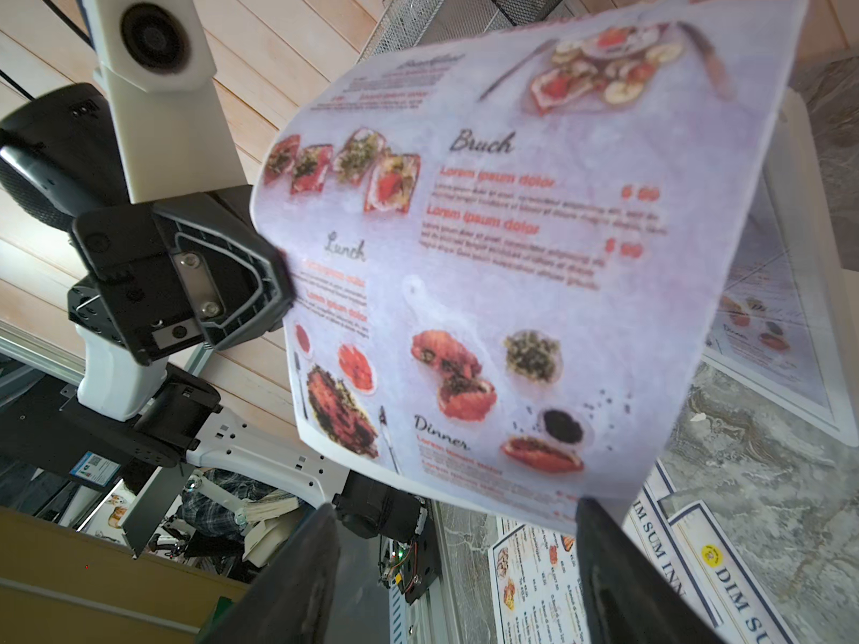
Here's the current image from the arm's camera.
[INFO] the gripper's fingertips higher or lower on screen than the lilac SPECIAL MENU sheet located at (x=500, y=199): lower
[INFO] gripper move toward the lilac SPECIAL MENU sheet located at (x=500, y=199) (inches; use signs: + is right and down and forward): [0.1, -2.9, 0.8]
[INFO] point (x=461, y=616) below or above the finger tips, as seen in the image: below
